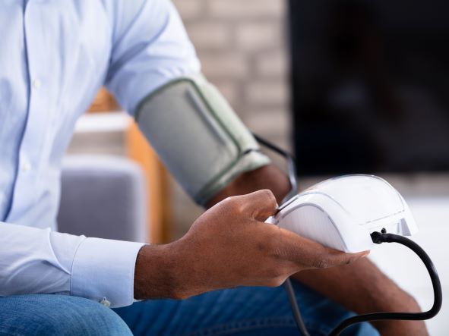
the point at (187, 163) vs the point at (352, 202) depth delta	1 foot
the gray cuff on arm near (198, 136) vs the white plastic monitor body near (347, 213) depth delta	1 foot
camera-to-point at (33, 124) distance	4 feet
